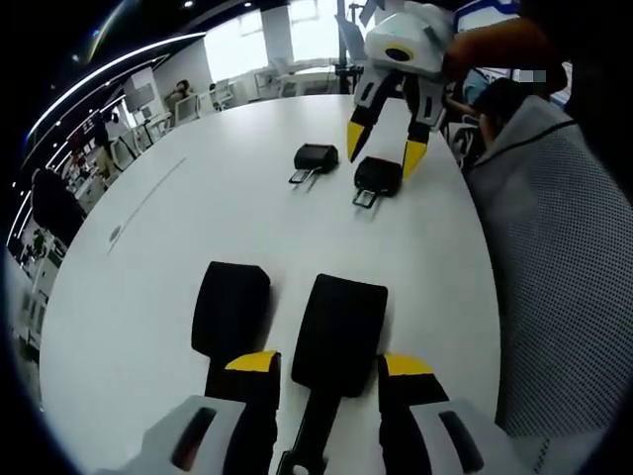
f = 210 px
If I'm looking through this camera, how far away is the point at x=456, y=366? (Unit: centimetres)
About 12.3cm from the camera.
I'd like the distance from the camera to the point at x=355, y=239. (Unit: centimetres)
Depth: 19.8cm.
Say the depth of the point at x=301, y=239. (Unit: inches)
It's roughly 8.0in from the lens.
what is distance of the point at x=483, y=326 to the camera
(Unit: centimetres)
Around 13.7cm.
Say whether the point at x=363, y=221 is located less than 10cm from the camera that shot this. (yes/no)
No.
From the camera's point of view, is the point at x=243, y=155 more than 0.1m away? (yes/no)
Yes.
